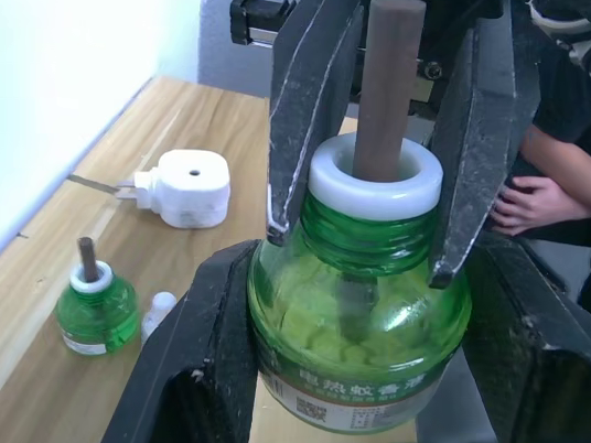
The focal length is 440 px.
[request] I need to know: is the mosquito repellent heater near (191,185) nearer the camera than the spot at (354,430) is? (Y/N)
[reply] N
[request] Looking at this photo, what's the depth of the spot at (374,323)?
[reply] 70 millimetres
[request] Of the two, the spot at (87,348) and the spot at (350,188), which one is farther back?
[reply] the spot at (87,348)
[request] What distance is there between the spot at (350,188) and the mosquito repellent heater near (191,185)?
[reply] 263 millimetres
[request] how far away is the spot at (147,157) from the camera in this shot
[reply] 389 millimetres
